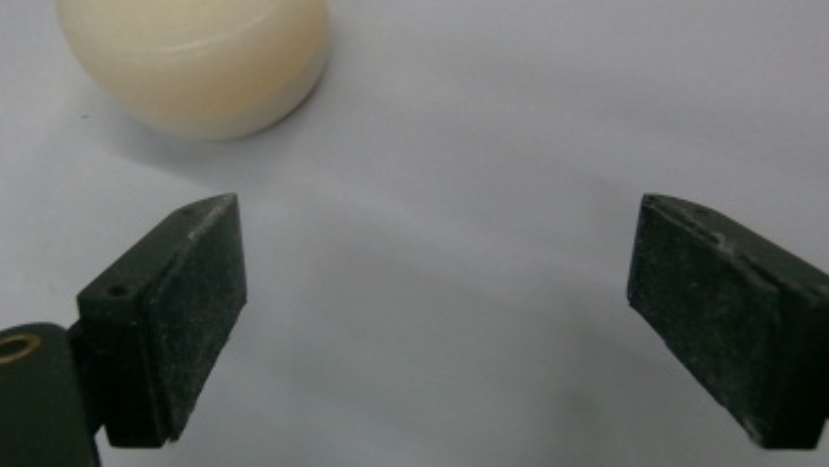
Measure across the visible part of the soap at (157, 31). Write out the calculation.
Real size: about 6.2 cm
Edges: (64, 31), (329, 31)
Size in pixels = 329 - 64 = 265 px
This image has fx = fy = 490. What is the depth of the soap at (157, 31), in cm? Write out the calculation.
Depth = focal length * real size / size in pixels = 490 * 6.2 / 265 = 11.5 cm
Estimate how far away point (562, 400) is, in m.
0.105
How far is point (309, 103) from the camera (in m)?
0.141
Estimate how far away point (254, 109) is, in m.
0.124
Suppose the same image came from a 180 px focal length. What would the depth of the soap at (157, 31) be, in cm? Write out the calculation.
Depth = focal length * real size / size in pixels = 180 * 6.2 / 265 = 4.2 cm
